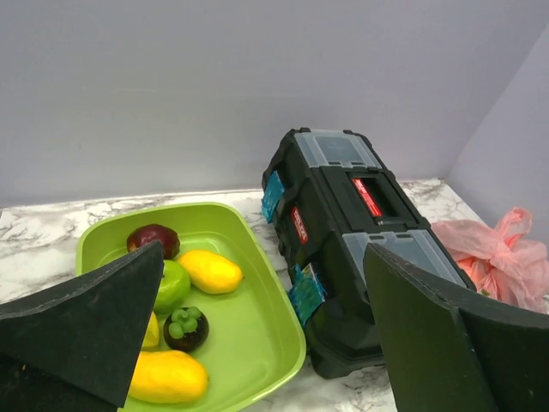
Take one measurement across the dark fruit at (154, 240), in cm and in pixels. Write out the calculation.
True size ≈ 8.2 cm
Edges: (130, 235), (179, 245)
Apparent size = √((179 − 130)² + (245 − 235)²) = 50 px
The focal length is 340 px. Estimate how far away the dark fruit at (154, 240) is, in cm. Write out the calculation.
Depth = focal length × true size ÷ apparent size = 340 × 8.2 ÷ 50 = 55.8 cm
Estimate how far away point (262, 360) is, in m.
0.515
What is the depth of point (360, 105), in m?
0.750
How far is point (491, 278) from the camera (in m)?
0.613
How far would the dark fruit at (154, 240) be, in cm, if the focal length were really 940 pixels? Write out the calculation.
Depth = focal length × true size ÷ apparent size = 940 × 8.2 ÷ 50 = 154.2 cm
